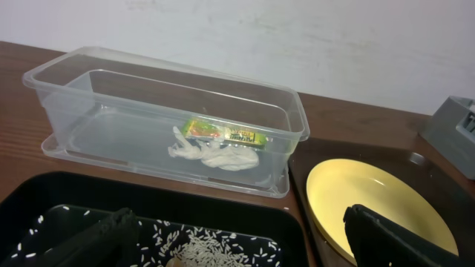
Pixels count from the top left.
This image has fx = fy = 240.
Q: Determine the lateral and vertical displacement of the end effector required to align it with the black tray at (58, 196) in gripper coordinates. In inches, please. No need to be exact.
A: Shift 7 in to the left and 4 in down.
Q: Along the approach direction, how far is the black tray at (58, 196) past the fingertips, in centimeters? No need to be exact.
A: Close to 12 cm.
